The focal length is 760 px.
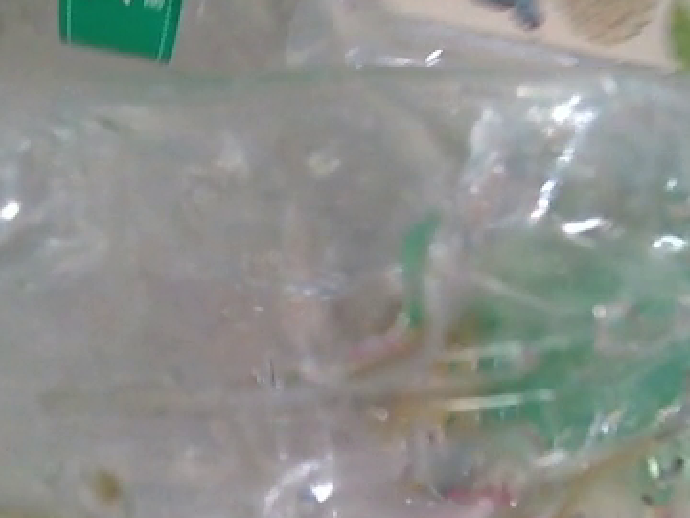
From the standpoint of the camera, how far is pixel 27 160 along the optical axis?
152mm

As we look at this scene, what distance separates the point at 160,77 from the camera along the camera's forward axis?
16.1 cm

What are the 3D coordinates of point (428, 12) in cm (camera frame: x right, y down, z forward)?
(1.3, -3.9, 12.2)

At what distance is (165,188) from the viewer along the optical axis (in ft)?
0.514

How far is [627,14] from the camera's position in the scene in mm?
134

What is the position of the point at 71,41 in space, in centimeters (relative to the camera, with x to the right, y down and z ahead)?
(-4.7, -3.7, 13.4)

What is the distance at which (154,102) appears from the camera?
161 mm

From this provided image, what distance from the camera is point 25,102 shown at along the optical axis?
0.499ft

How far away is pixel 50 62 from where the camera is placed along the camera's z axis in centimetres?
15.4

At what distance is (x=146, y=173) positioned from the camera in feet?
0.514

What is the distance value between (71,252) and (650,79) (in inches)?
4.52

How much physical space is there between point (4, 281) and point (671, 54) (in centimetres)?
13.3

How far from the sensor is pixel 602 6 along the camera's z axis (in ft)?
0.433

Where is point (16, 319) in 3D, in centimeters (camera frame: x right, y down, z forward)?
(-6.4, 1.2, 14.8)
